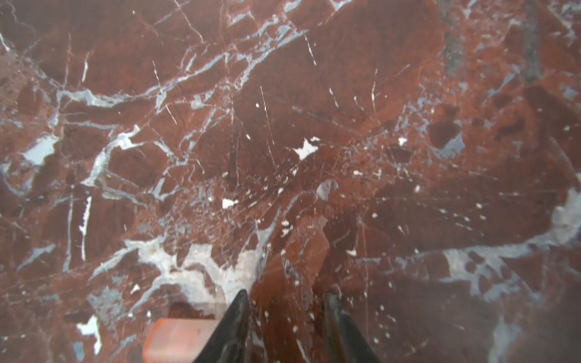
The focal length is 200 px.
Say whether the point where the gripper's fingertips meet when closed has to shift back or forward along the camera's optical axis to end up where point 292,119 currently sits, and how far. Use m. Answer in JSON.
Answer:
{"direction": "forward", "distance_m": 0.021}

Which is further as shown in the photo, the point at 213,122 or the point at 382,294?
the point at 213,122

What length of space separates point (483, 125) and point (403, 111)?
0.135 feet

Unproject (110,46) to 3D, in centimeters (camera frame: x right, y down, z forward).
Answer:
(-11.2, -8.4, 13.2)

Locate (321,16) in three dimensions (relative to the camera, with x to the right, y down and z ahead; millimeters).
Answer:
(24, -97, 127)

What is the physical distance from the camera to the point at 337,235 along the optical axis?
103mm

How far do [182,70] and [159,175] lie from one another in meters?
0.06

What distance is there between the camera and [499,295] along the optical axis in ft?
0.31

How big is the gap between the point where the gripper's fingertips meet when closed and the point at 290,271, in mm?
13

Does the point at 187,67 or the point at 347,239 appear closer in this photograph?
the point at 347,239

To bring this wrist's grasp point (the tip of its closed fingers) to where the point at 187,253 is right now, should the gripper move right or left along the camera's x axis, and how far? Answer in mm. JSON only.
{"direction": "left", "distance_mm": 48}

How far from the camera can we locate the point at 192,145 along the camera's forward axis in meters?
0.12

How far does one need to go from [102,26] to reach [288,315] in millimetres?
203

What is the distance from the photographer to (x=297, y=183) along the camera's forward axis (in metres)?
0.11

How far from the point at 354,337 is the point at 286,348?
0.145 feet

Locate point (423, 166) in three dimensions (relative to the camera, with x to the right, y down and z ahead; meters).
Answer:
(0.073, -0.008, 0.107)

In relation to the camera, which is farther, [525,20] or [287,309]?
[525,20]

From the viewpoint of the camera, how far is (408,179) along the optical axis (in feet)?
0.35

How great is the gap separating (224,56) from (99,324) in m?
0.15

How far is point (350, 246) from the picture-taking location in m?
0.10

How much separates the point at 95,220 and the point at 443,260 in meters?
0.18

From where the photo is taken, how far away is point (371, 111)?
0.373 ft

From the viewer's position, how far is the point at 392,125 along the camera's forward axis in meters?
0.11

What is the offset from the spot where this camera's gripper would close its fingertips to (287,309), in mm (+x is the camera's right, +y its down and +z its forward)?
(3, 6, 4)

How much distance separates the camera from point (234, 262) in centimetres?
10.3
